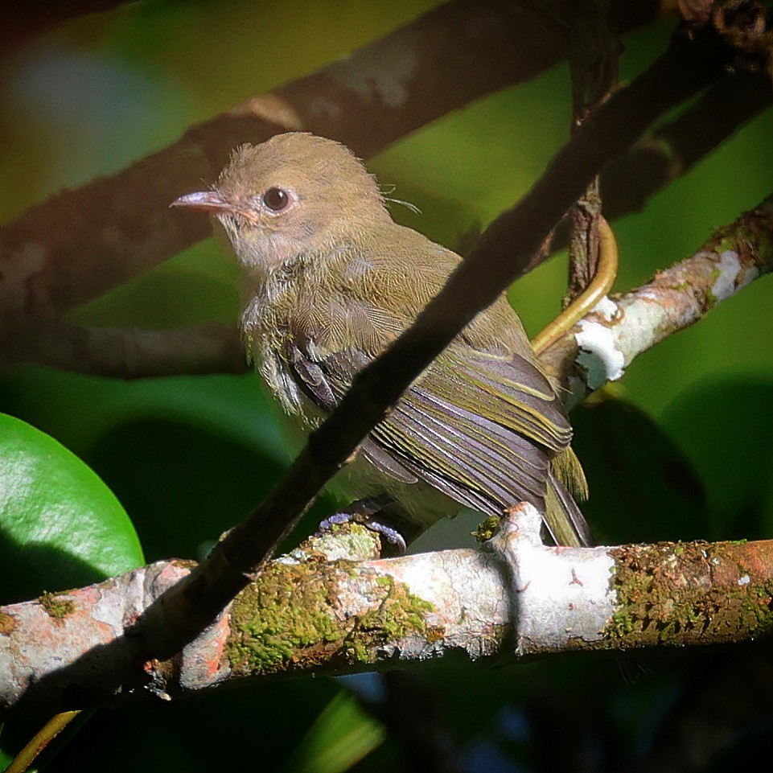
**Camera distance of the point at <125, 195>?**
about 0.181 m

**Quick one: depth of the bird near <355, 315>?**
about 0.235 m

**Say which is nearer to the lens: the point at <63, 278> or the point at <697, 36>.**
the point at <697, 36>

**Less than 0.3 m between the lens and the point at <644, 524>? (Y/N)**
Y

